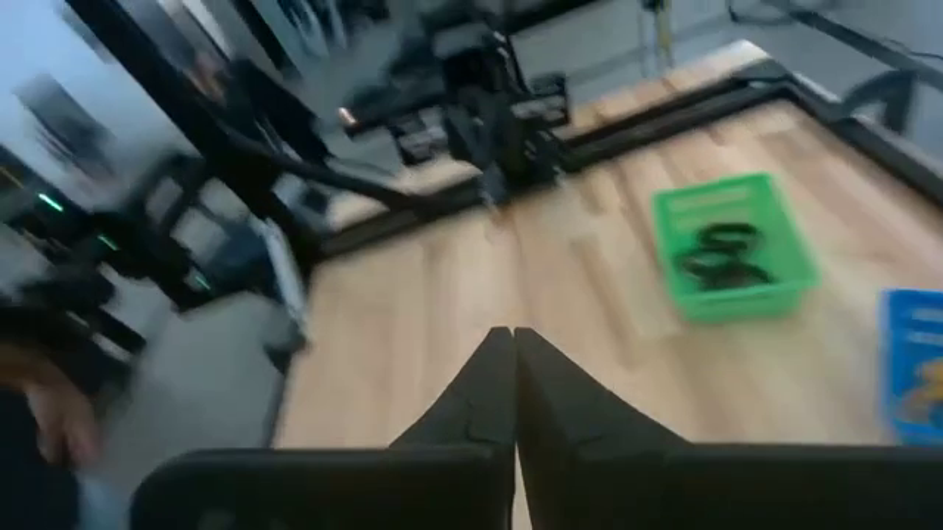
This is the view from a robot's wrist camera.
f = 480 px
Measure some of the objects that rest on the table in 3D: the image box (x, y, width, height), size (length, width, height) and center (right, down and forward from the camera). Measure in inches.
- green plastic bin: [653, 174, 165, 148], [6.1, 4.6, 2.2], [9.9, -0.5, 18.6] in

